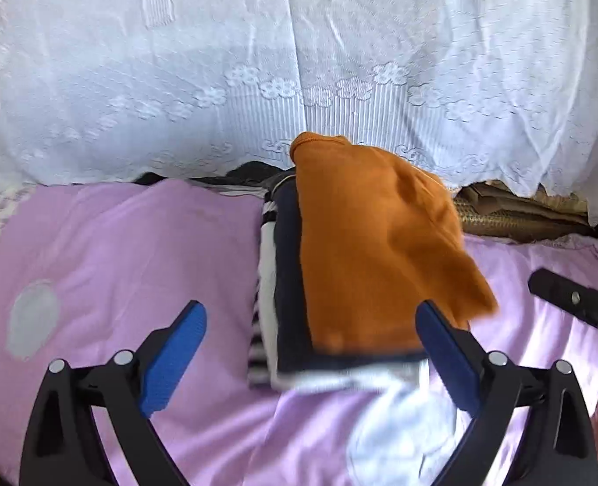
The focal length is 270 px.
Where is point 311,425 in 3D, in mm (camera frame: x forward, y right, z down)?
(242, 11, 195)

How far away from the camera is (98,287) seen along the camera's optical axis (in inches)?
12.39

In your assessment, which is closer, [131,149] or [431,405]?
[431,405]

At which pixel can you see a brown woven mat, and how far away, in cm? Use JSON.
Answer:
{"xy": [520, 216], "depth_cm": 42.5}

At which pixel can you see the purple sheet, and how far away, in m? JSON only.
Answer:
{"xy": [112, 247], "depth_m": 0.357}

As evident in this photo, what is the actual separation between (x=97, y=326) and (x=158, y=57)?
1.254 ft

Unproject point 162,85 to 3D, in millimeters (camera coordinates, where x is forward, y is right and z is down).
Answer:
(315, -206, -231)

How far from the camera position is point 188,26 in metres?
0.255

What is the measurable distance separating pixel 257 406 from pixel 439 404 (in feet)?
0.704

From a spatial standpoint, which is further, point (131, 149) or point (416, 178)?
point (131, 149)

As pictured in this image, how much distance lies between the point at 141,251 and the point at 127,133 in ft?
0.665

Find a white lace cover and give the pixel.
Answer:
(310, 58)

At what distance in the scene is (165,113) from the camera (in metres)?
0.348

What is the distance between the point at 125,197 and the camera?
1.387 feet

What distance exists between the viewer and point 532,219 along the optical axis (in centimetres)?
42.3

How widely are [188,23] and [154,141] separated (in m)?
0.202

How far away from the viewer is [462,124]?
1.037 ft

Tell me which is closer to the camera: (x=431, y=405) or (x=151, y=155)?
(x=431, y=405)

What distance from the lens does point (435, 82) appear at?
0.288 meters

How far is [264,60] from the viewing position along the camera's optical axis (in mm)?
303

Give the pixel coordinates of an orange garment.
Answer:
(367, 255)
